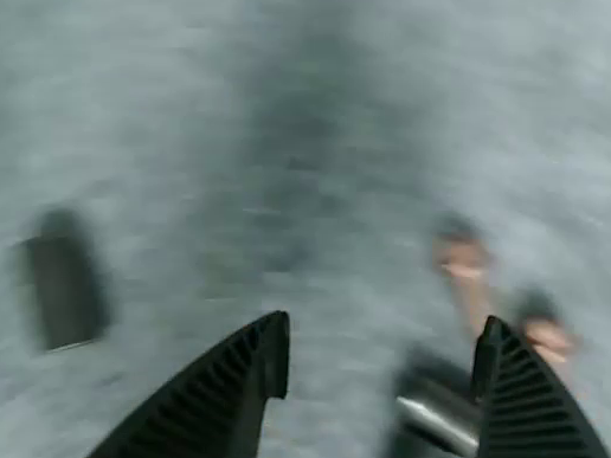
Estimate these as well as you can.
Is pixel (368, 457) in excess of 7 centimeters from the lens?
Yes
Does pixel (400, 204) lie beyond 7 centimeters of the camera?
Yes
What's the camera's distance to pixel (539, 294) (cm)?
18.0
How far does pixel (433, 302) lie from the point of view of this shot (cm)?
17.9
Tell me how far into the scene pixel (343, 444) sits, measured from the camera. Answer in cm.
17.2
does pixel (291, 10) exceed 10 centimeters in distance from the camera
Yes
